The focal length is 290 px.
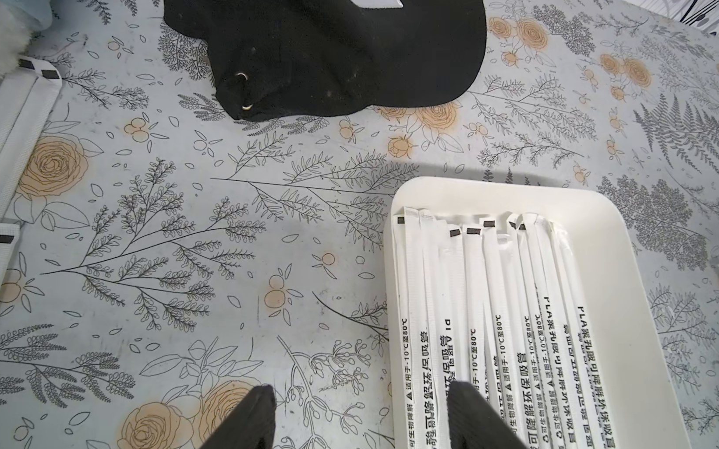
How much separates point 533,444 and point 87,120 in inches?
13.54

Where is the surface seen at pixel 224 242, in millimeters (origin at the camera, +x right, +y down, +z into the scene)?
(-86, 11, 187)

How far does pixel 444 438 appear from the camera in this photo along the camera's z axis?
17.5 cm

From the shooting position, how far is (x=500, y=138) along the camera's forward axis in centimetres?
27.0

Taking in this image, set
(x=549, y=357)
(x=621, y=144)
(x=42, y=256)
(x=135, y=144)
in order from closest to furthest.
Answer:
1. (x=42, y=256)
2. (x=135, y=144)
3. (x=549, y=357)
4. (x=621, y=144)

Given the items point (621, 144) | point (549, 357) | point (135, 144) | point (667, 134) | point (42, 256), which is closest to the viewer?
point (42, 256)

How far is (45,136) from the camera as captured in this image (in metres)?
0.18

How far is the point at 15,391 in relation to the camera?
142 mm

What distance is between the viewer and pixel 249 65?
0.648 ft

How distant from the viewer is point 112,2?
214 millimetres

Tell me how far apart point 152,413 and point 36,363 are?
0.06m

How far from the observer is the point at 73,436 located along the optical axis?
14.3 cm

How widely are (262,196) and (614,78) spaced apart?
400mm

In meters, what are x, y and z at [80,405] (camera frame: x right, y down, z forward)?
(-0.142, 0.086, 0.147)

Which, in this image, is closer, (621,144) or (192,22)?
(192,22)

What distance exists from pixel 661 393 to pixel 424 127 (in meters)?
0.24

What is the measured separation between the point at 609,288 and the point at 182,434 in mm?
298

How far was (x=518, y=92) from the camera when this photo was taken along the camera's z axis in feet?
0.96

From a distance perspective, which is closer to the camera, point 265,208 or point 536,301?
point 265,208

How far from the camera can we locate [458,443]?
0.280 ft

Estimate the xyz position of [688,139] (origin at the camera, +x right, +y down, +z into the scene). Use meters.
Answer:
(0.370, -0.090, 0.338)

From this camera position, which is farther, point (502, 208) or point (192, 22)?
point (502, 208)

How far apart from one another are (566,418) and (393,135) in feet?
0.74
